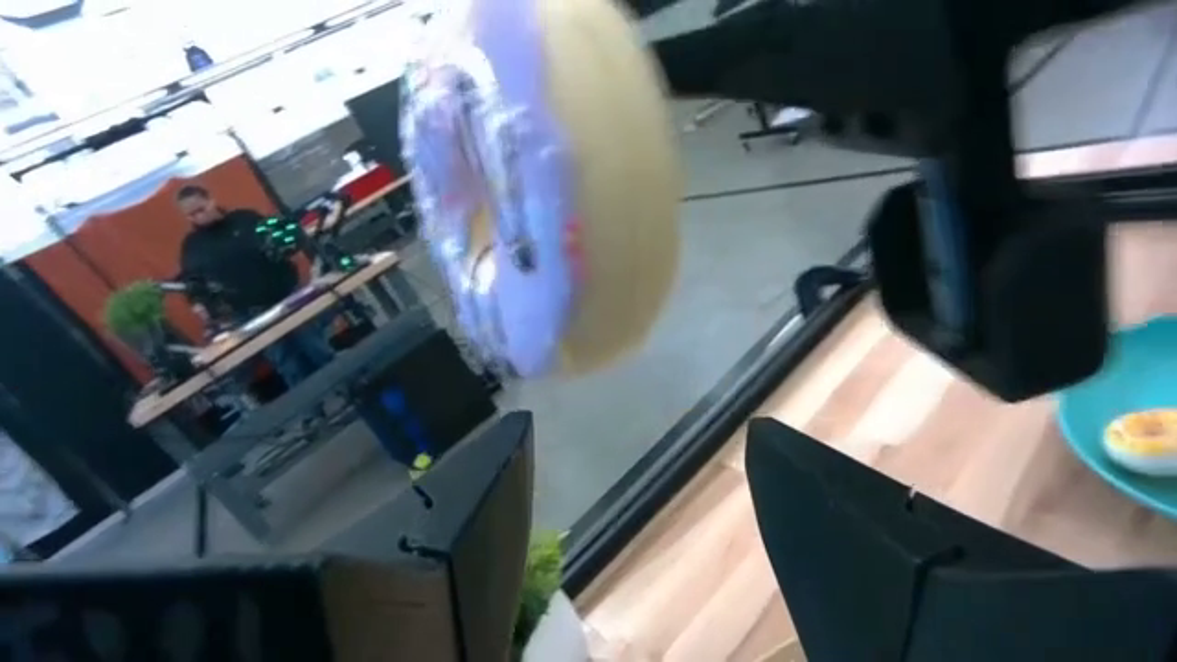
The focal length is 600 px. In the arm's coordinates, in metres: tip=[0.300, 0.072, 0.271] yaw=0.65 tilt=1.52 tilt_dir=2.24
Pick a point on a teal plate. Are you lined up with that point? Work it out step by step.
Teal plate: pixel (1133, 385)
Spot straight below the gripper: (648, 440)
Offset right in the picture ≈ 0.275 m
Offset up in the picture ≈ 0.252 m
Picture right, in the arm's axes = (cos(yaw), sin(yaw)) = (cos(0.65), sin(0.65)) = (0.796, 0.605)
Picture up, in the arm's axes = (-sin(yaw), cos(yaw)) = (-0.605, 0.796)
Move = offset right × picture right + offset up × picture up = 0.275 × (0.796, 0.605) + 0.252 × (-0.605, 0.796) = (0.066, 0.367) m
Target = tip + move = (0.300, 0.072) + (0.066, 0.367) = (0.366, 0.439) m
Length of the move = √(0.066² + 0.367²) = 0.373 m
Lined up (within 0.02 m)? 0.373 ≥ 0.02, so no
